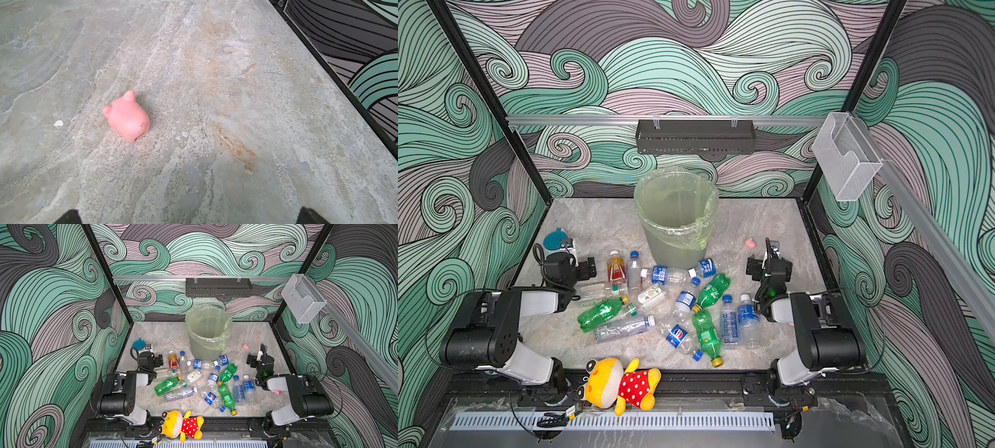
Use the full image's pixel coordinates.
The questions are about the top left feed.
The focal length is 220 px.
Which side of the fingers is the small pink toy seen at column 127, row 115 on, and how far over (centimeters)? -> Left 5.1 centimeters
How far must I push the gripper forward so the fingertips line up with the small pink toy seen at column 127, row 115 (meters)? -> 0.103 meters
